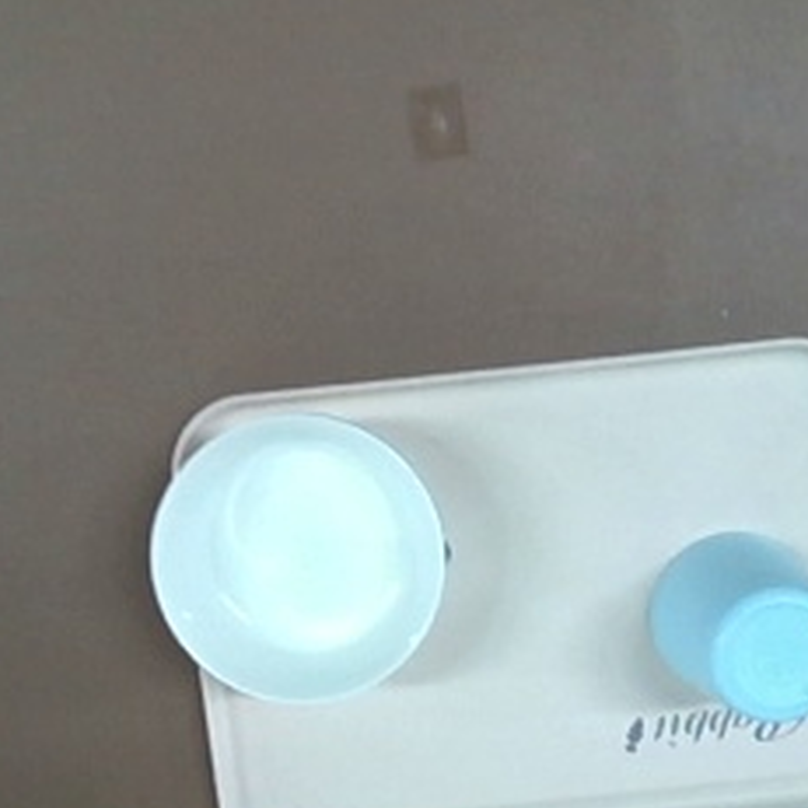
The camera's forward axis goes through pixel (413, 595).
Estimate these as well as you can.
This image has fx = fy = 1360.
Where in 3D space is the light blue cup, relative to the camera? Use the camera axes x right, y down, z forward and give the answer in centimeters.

(13.1, 1.4, 53.3)

